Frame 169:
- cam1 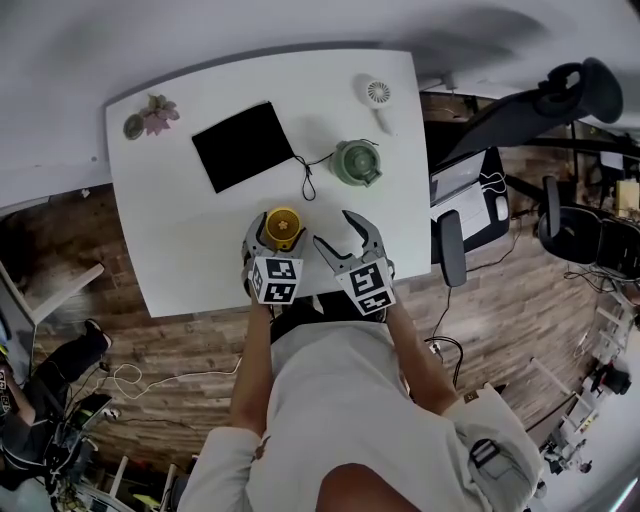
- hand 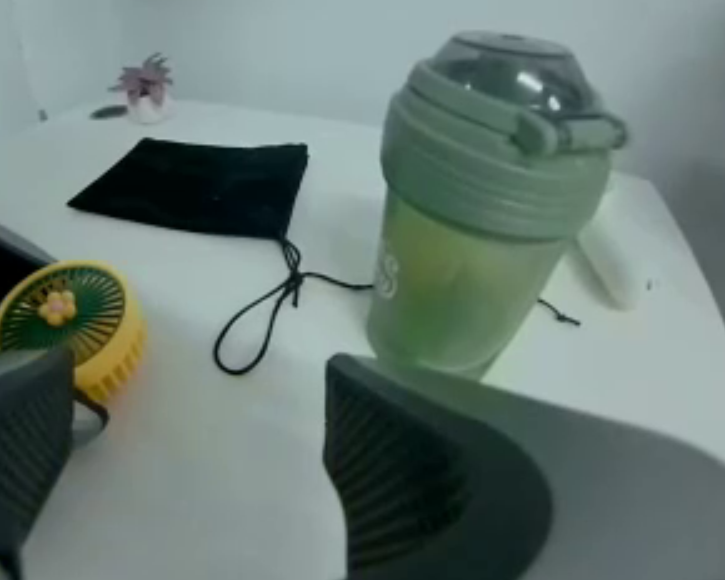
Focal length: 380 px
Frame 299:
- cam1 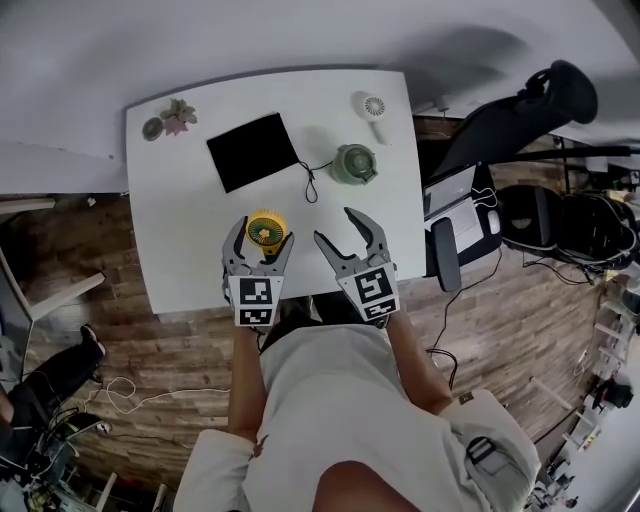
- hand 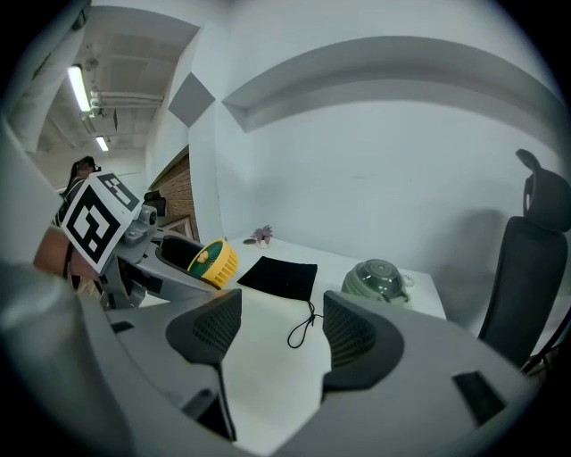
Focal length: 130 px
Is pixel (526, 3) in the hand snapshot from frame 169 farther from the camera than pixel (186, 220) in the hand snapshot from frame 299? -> No
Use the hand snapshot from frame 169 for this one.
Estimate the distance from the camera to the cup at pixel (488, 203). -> 12.3 centimeters
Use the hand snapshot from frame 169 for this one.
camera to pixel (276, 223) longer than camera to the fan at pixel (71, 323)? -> Yes
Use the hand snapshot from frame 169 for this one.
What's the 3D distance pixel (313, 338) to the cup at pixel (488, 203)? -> 12.7 centimeters
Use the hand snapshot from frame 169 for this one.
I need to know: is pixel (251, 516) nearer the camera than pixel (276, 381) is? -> Yes
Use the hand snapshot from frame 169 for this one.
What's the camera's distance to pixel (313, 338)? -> 21.8 centimeters
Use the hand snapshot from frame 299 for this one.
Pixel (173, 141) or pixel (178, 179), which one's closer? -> Pixel (173, 141)
